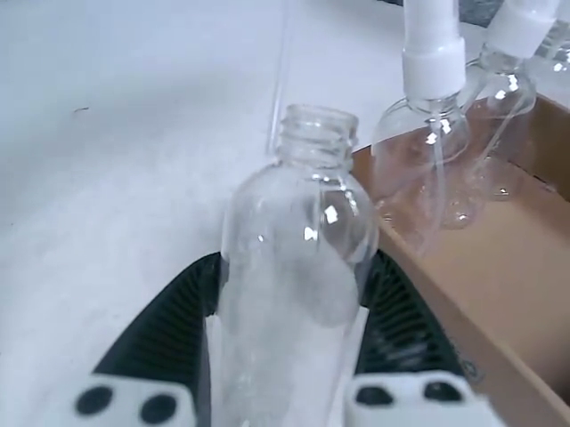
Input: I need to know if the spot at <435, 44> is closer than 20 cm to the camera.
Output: Yes.
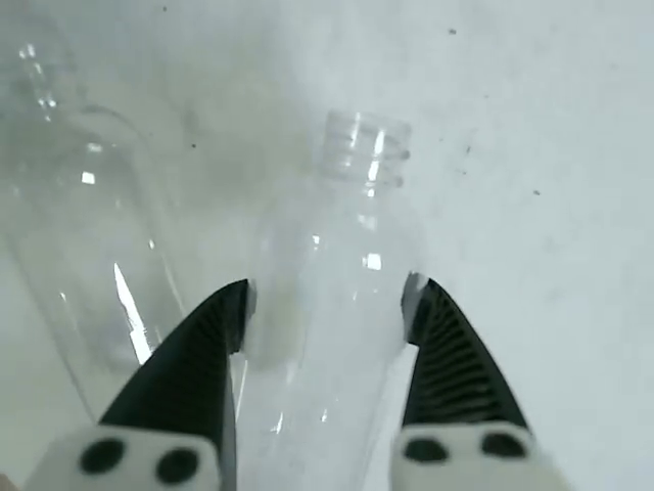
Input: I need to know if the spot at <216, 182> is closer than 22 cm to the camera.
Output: Yes.
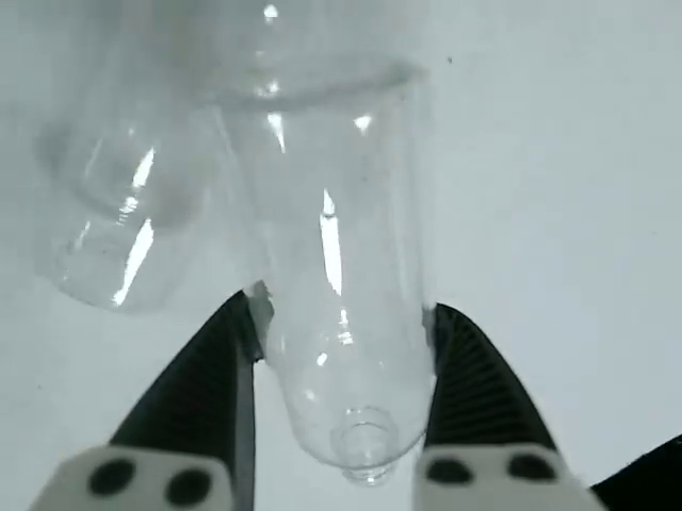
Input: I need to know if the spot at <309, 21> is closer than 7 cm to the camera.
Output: No.
